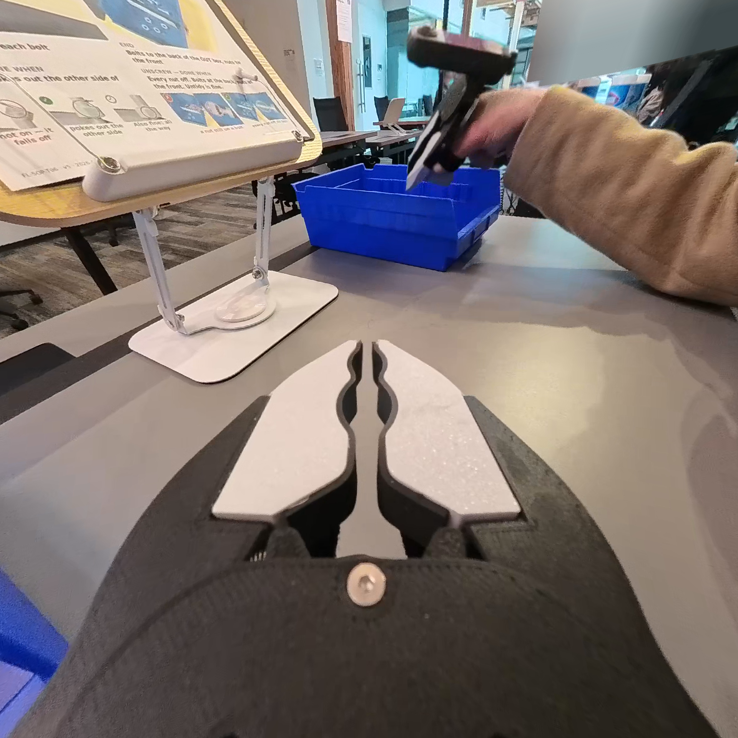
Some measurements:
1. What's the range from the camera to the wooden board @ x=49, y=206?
194mm
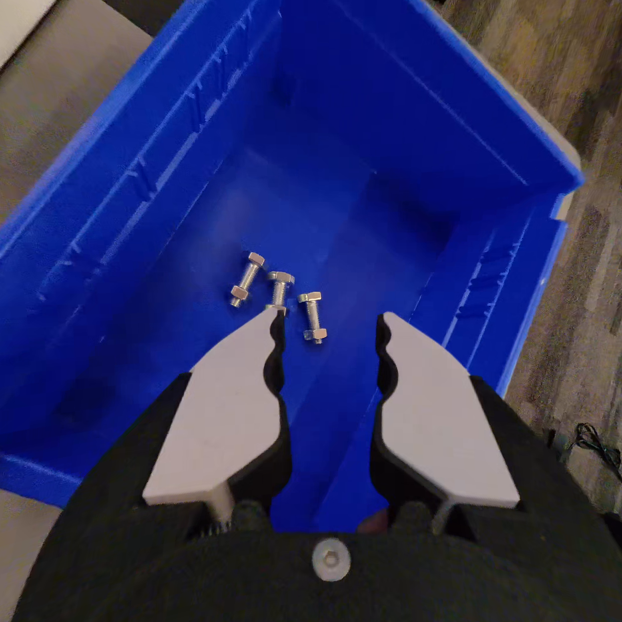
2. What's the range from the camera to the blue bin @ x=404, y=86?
202mm
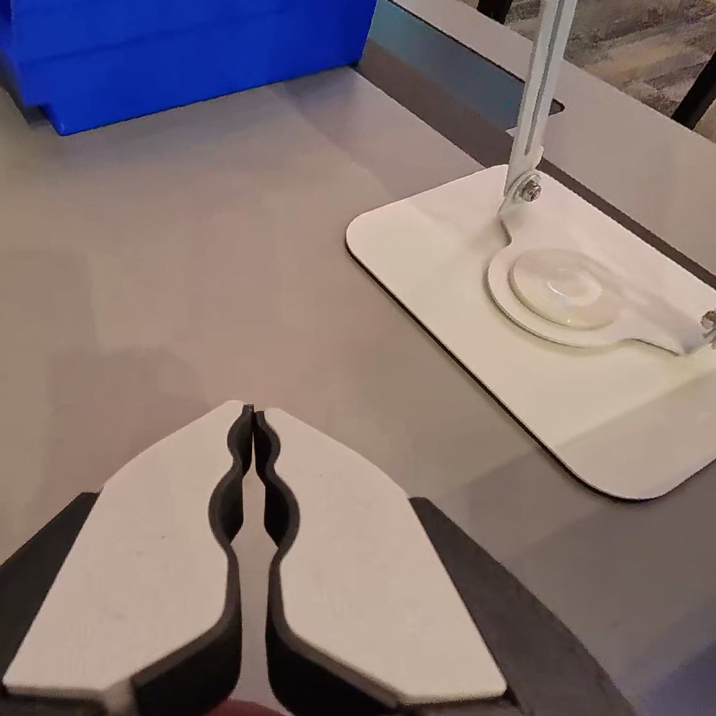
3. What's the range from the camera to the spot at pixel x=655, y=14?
3014mm
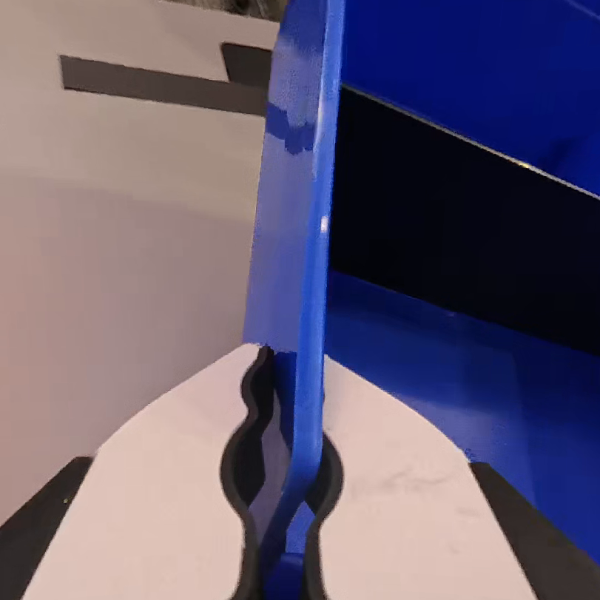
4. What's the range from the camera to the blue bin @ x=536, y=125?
347mm
